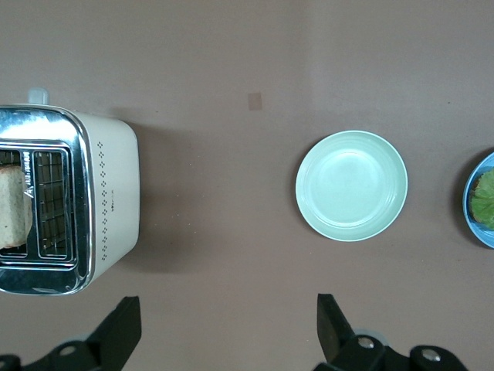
Tell me whether the bread slice at pixel 16,214 is above or below the gripper axis in the wrist view, and how far.

The bread slice at pixel 16,214 is 10 mm up.

Camera view: the toaster at pixel 78,158 left or right of the gripper?

The toaster at pixel 78,158? left.

does the gripper need to shift right to line up with the bread slice at pixel 16,214
Reply YES or NO.

NO

I want to know how far the bread slice at pixel 16,214 is from the camera.

Maybe 381 mm.

How far away along the pointing direction is the toaster at pixel 78,158 from the gripper fingertips?

Approx. 211 mm.

